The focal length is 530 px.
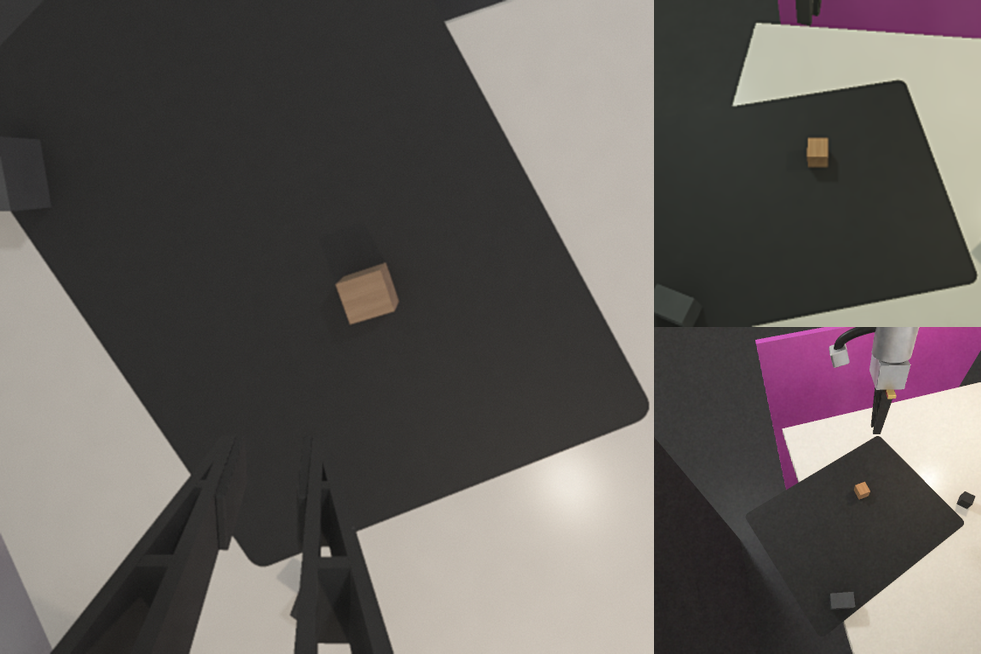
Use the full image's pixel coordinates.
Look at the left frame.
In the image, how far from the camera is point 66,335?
0.47 m

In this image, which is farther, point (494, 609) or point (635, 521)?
point (494, 609)

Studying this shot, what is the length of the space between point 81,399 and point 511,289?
0.38 meters

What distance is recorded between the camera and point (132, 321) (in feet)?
1.46

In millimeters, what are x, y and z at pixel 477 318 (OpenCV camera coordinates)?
(108, -6, 379)

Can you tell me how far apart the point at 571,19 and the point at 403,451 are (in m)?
0.31

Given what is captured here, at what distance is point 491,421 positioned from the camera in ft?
1.30

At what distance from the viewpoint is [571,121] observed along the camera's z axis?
33.2cm

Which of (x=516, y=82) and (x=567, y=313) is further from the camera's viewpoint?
(x=567, y=313)

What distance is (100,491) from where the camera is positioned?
0.51m

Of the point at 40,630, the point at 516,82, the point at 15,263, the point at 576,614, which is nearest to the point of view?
the point at 516,82

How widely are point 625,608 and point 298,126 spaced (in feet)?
1.45

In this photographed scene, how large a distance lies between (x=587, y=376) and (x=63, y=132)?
1.416 feet

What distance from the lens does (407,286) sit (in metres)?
0.38

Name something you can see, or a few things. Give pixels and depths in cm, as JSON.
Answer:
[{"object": "block", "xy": [368, 294], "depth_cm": 36.2}]

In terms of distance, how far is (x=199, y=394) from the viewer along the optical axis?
0.45m

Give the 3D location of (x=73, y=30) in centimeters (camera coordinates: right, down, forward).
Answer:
(-18.5, -21.7, 38.8)

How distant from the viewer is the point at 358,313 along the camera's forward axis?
368mm
